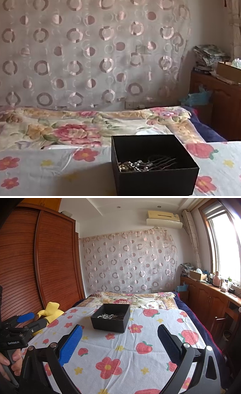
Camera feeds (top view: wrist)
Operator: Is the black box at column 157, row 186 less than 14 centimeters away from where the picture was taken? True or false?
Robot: False.
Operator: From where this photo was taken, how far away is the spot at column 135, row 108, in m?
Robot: 2.361 meters.
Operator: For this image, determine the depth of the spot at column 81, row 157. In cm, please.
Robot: The camera is 43.6 centimeters from the spot at column 81, row 157.
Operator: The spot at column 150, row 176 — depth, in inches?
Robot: About 11.9 inches.
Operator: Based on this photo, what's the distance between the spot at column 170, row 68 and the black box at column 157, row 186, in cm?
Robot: That's roughly 210.7 centimeters.
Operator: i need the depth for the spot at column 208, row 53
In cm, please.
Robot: 219.9 centimeters or so.
